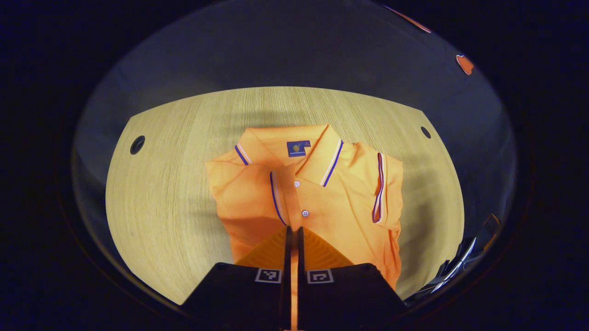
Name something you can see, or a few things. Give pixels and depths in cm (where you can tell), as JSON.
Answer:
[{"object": "buttons", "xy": [304, 213]}, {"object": "wooden table", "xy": [175, 184], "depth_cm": 18.4}, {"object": "collar", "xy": [294, 147], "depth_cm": 23.6}, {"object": "sleeve", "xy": [248, 193], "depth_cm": 19.2}, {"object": "orange shirt", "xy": [340, 207], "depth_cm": 20.7}]

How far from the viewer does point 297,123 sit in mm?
267

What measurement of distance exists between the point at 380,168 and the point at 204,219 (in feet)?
1.00

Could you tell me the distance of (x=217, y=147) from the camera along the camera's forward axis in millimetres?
223

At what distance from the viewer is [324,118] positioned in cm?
28.2

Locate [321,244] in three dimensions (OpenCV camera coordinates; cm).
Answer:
(2.3, 7.5, 11.2)

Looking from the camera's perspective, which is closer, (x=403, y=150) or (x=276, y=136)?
(x=276, y=136)

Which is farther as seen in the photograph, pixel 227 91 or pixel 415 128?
pixel 415 128

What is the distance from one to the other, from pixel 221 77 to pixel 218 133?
0.15 meters

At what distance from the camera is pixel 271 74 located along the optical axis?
0.26 m

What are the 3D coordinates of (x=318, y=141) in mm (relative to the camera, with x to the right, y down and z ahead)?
(38, -53, 242)

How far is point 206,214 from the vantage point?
0.581ft

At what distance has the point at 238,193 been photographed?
19.0cm

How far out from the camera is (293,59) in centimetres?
22.0

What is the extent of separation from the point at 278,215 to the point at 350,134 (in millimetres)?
218

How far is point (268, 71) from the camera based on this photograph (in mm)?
252

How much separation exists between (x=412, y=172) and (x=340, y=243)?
247 millimetres

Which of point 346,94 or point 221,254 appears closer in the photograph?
point 221,254
